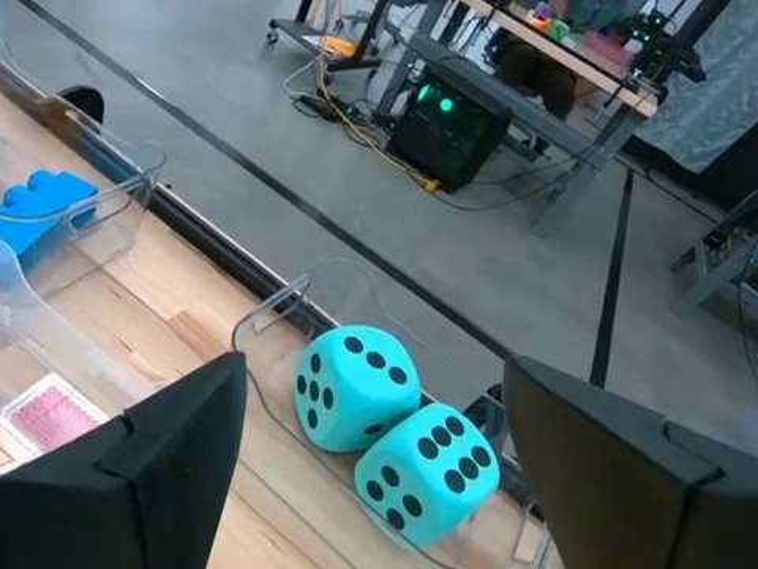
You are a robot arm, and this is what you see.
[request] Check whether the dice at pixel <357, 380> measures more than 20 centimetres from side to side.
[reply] No
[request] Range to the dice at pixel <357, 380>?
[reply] Around 15.6 inches
